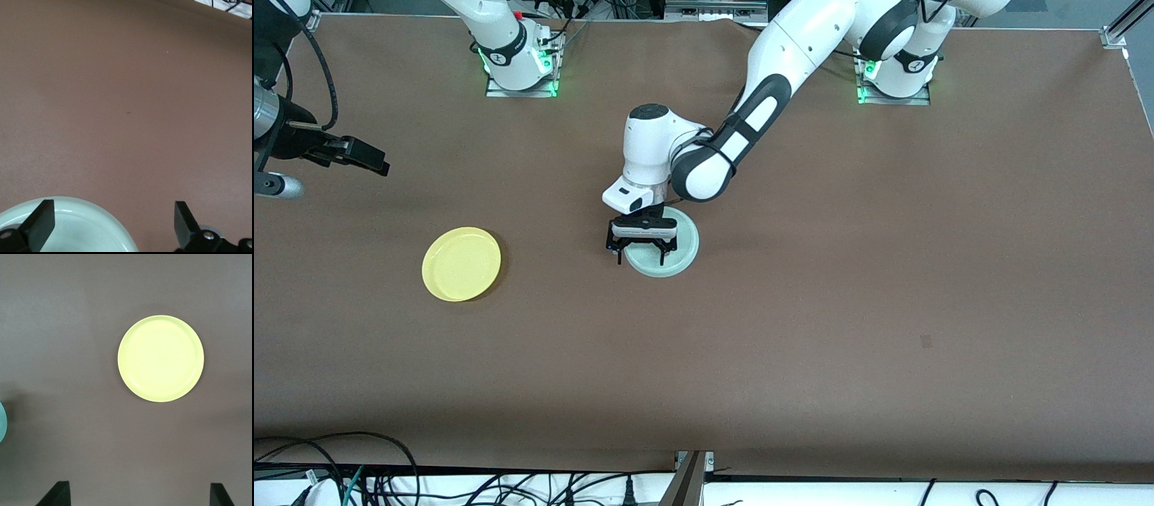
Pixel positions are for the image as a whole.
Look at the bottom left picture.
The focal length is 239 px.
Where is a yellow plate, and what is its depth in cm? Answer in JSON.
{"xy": [160, 358], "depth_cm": 52.0}
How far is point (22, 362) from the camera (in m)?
0.52
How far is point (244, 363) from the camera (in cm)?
53.0
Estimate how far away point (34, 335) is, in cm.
50.3
